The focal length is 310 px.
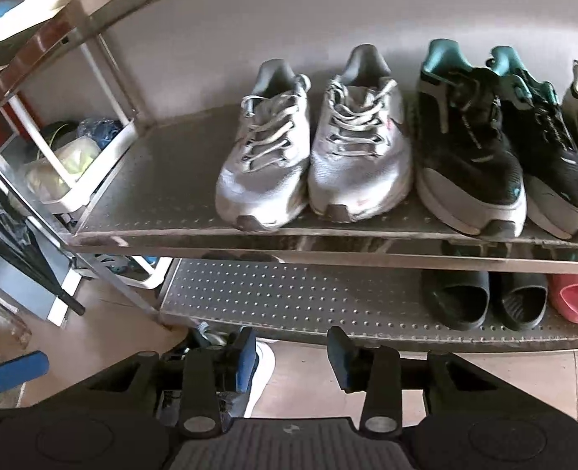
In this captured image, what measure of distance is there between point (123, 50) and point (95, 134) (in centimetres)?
18.1

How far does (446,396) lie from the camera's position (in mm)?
58

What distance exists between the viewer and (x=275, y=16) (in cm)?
40.6

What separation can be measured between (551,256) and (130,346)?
0.779 meters

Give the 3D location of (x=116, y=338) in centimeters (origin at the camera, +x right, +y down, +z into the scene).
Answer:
(-42.9, 24.8, 64.7)

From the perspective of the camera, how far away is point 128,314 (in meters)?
0.687

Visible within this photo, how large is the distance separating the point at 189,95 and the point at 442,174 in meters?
0.502

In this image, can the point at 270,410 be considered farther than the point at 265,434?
Yes

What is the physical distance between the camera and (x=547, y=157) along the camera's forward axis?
7.81 inches

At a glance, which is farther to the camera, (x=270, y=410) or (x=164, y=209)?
(x=270, y=410)

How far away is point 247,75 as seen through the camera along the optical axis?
501 millimetres

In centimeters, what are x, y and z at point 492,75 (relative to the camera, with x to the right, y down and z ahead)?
(19.6, -16.0, 22.3)

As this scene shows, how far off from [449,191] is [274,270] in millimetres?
402

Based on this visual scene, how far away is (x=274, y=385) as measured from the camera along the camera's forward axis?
1.628 feet

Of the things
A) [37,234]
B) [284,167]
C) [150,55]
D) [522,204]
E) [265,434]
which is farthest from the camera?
[37,234]

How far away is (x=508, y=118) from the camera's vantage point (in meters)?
0.235

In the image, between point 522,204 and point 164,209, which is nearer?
point 522,204

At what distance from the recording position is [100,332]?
26.49 inches

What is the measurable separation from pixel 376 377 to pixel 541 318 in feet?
1.699

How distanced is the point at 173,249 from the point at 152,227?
4.4cm

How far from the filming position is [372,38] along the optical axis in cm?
40.4

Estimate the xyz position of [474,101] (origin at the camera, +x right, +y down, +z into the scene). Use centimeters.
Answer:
(17.3, -12.8, 23.2)

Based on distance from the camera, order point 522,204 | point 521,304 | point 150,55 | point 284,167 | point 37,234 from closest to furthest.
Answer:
point 522,204 → point 284,167 → point 521,304 → point 150,55 → point 37,234
